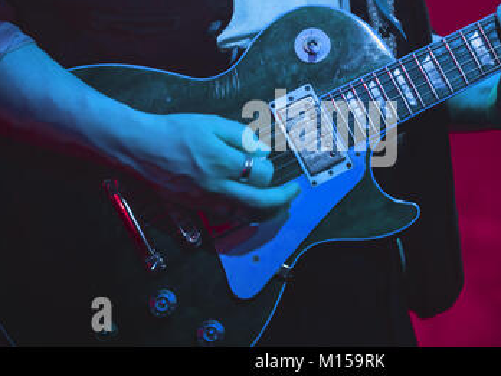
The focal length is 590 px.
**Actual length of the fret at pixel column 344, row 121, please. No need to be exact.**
I make the fret at pixel column 344, row 121 about 54 mm.

